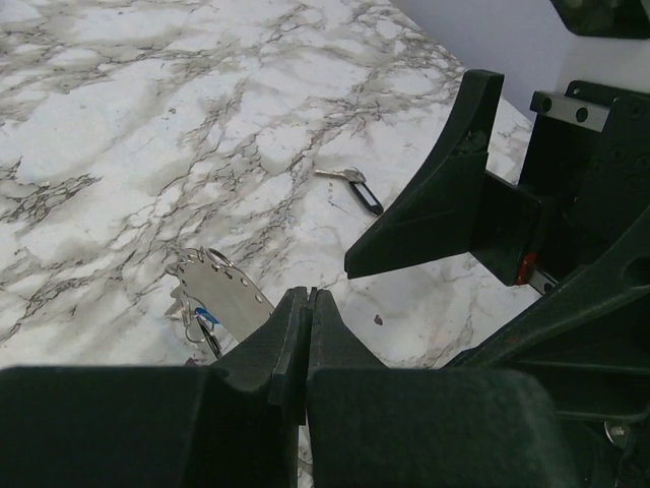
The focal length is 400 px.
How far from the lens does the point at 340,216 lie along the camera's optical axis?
1.256 ft

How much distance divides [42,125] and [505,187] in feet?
1.178

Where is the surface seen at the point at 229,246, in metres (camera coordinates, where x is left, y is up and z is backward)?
(0.082, 0.002, -0.327)

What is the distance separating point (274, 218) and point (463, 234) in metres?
0.182

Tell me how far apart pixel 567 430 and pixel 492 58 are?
1.747 ft

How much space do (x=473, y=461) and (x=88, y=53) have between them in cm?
47.9

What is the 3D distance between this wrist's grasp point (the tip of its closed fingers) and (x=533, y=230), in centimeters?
11.3

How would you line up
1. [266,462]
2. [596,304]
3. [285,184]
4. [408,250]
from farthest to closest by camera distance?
[285,184] → [408,250] → [596,304] → [266,462]

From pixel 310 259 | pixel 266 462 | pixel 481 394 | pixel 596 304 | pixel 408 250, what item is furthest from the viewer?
pixel 310 259

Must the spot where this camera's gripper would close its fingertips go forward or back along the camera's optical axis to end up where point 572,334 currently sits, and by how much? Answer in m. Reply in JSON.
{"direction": "back", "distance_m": 0.020}

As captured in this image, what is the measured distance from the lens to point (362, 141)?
44.9 cm

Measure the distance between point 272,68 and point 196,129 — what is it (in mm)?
142

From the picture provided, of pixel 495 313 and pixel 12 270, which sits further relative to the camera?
pixel 495 313

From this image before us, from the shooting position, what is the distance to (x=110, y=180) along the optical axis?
32.3cm

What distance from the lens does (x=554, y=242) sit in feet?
0.614

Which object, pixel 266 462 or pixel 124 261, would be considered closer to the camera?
pixel 266 462

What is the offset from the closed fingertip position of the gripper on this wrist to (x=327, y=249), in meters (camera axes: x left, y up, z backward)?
(-0.006, 0.018, -0.209)

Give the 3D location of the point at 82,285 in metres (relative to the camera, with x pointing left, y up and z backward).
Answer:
(0.171, -0.025, -0.275)

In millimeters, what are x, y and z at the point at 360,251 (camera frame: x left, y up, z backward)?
(-17, -1, -210)

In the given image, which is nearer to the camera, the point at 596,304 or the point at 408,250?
the point at 596,304

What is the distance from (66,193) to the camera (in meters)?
0.304

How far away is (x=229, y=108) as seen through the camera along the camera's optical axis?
1.337 ft

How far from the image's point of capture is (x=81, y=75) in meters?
0.368

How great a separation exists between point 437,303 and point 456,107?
0.685ft

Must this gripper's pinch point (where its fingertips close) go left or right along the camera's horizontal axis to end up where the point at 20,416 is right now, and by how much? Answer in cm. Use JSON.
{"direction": "left", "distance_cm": 1.7}

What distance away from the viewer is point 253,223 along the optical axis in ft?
1.136

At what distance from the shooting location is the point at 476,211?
0.220 m
